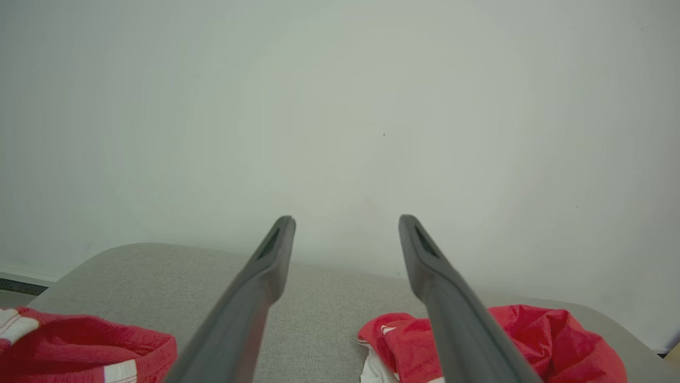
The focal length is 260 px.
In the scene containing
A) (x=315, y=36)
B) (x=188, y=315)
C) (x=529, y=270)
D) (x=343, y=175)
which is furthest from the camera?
(x=529, y=270)

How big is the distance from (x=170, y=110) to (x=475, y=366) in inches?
22.98

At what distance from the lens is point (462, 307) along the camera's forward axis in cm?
6.5

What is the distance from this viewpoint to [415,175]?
57.4 cm

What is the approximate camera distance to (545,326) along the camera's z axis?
0.966 ft

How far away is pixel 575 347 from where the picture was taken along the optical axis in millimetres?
261

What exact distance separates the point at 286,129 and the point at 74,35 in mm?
399

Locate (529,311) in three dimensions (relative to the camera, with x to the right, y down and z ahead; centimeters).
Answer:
(23.4, 15.9, 31.7)

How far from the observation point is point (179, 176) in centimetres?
53.0

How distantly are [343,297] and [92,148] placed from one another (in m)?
0.56

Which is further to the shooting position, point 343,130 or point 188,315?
point 343,130

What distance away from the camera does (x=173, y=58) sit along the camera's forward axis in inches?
18.05

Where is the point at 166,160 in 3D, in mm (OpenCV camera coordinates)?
(-347, -45, 518)

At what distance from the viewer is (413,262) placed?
3.26 inches

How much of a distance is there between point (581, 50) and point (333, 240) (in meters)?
0.66

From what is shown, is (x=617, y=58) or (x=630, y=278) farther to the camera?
(x=630, y=278)

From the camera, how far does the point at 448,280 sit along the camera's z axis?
72mm

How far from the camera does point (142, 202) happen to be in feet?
1.77

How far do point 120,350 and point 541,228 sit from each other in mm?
817

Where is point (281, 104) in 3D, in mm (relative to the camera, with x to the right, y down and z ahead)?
(-111, -151, 502)

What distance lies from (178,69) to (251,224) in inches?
12.93

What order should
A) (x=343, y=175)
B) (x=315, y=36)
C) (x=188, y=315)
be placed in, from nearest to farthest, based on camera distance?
(x=188, y=315), (x=315, y=36), (x=343, y=175)

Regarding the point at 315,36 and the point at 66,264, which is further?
the point at 66,264
